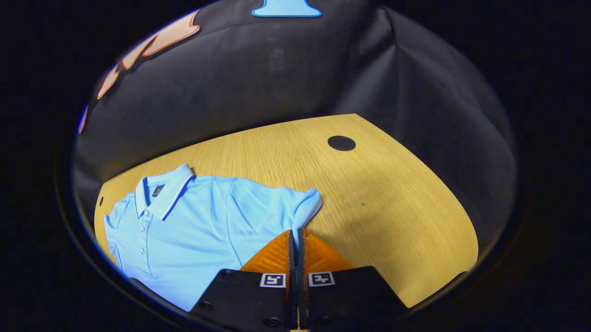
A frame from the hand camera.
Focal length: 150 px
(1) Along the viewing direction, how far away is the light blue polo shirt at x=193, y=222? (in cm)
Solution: approx. 15.0 cm
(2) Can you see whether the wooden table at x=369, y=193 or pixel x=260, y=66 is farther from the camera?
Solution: pixel x=260, y=66
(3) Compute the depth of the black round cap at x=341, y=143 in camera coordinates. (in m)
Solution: approx. 0.267 m
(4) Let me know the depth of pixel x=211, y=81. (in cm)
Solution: approx. 21.9 cm
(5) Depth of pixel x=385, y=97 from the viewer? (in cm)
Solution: approx. 40.6 cm
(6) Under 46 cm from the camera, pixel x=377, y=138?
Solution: yes
